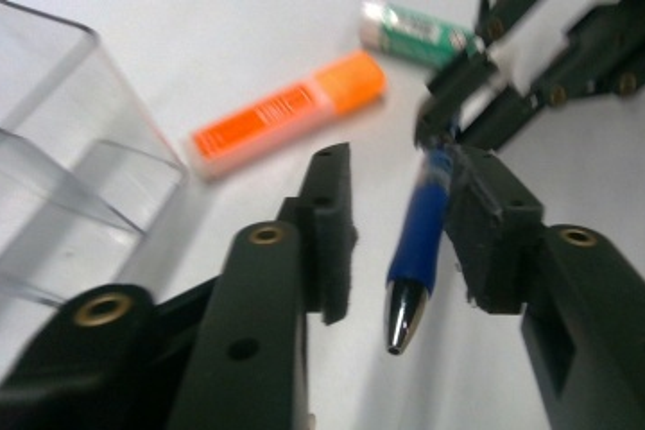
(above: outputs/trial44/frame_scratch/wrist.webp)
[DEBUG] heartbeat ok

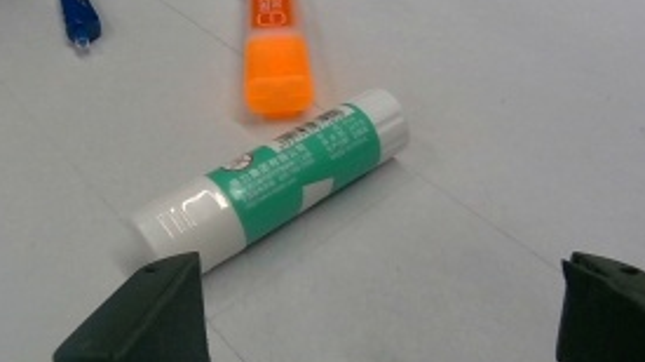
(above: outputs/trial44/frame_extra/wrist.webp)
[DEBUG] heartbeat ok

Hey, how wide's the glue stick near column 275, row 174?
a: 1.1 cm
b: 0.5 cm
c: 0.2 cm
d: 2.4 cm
d
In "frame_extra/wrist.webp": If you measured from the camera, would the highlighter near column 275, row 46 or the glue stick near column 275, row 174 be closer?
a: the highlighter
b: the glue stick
b
